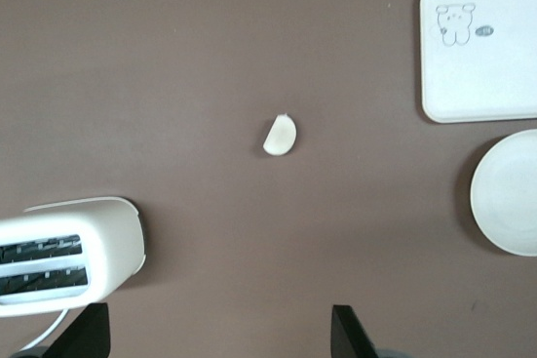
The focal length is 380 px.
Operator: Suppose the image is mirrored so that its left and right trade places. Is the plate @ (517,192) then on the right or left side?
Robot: left
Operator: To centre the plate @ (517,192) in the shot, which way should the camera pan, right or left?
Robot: right
